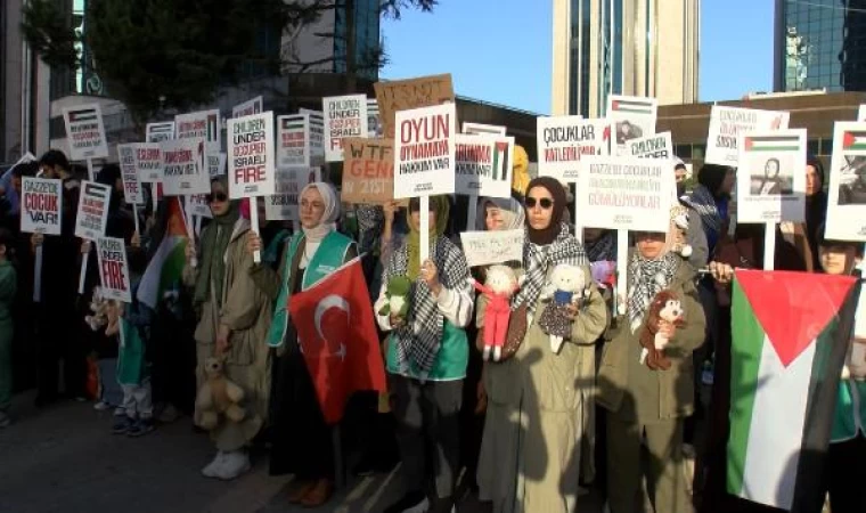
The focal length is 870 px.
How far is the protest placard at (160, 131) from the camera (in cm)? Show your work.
Endpoints: (145, 133), (175, 130)
True size ≈ 34.4 cm
Size in the image = √((175 − 145)² + (133 − 130)²) = 30 px
Depth = focal length × true size / size in the image = 870 × 34.4 / 30 = 997.6 cm
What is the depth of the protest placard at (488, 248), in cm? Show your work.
Endpoints: (462, 248), (523, 245)
True size ≈ 34.1 cm
Size in the image = √((523 − 462)² + (248 − 245)²) = 61 px
Depth = focal length × true size / size in the image = 870 × 34.1 / 61 = 486.3 cm
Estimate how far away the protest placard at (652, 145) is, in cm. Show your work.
Endpoints: (626, 149), (672, 144)
True size ≈ 39.3 cm
Size in the image = √((672 − 626)² + (149 − 144)²) = 46 px
Depth = focal length × true size / size in the image = 870 × 39.3 / 46 = 743.3 cm
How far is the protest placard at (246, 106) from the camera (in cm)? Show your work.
Endpoints: (231, 109), (263, 103)
True size ≈ 31.2 cm
Size in the image = √((263 − 231)² + (109 − 103)²) = 33 px
Depth = focal length × true size / size in the image = 870 × 31.2 / 33 = 822.5 cm
